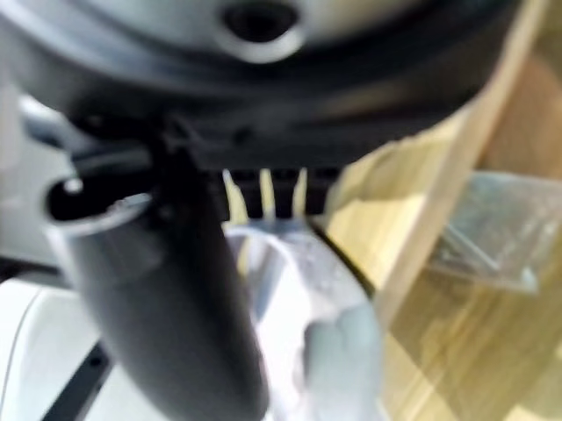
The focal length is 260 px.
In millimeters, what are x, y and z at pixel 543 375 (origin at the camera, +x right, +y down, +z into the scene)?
(178, 103, 169)

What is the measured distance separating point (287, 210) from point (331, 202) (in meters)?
0.032

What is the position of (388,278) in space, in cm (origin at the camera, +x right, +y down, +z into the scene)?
(5.0, 2.6, 11.9)

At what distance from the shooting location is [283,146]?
0.207 ft

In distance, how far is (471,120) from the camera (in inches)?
3.78

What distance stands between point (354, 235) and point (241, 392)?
91mm

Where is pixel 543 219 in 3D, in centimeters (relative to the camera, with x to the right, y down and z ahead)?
(18.4, -0.2, 17.7)

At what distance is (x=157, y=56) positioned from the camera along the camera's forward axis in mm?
42

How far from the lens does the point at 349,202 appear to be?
0.146 m

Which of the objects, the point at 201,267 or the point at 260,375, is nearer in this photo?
the point at 201,267

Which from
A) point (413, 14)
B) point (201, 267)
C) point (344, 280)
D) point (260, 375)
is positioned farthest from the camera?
point (344, 280)

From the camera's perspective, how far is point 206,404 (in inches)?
2.98

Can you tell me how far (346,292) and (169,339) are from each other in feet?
0.251

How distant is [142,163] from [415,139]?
0.104 meters

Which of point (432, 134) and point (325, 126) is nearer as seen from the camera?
point (325, 126)

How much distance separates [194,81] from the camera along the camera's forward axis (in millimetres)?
44

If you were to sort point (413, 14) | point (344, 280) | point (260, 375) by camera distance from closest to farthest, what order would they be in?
point (413, 14) → point (260, 375) → point (344, 280)

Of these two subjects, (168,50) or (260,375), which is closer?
(168,50)

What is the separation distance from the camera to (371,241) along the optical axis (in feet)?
0.425

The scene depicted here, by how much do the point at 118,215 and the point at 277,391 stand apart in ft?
0.369

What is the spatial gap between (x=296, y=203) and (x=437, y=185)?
0.235 feet

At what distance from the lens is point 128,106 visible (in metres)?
0.049

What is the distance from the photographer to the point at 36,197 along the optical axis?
0.305 metres
